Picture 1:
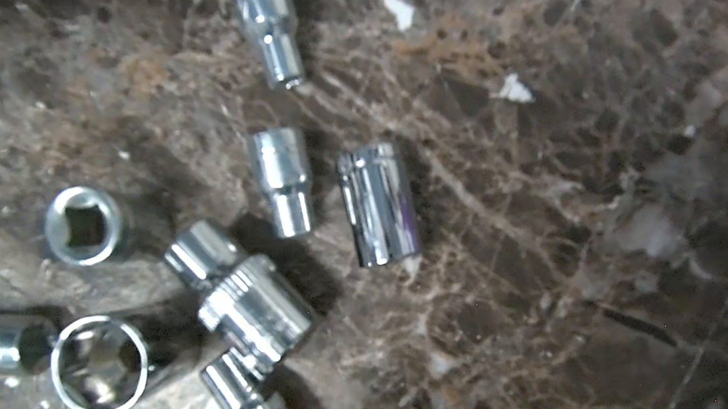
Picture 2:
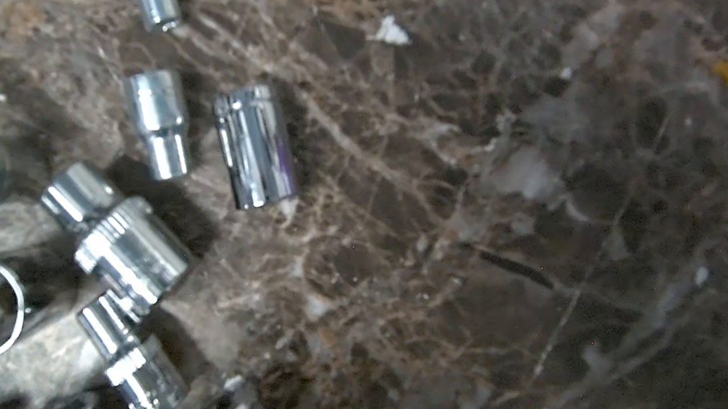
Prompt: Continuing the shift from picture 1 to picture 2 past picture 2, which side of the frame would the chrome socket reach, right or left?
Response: Left.

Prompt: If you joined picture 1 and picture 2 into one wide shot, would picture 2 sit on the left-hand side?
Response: No.

